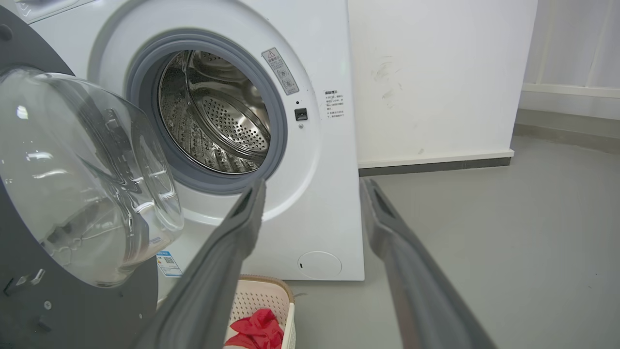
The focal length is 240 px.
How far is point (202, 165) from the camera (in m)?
0.622
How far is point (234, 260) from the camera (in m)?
0.077
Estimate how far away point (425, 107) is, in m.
0.963
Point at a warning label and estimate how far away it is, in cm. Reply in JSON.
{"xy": [272, 56], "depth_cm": 40.8}
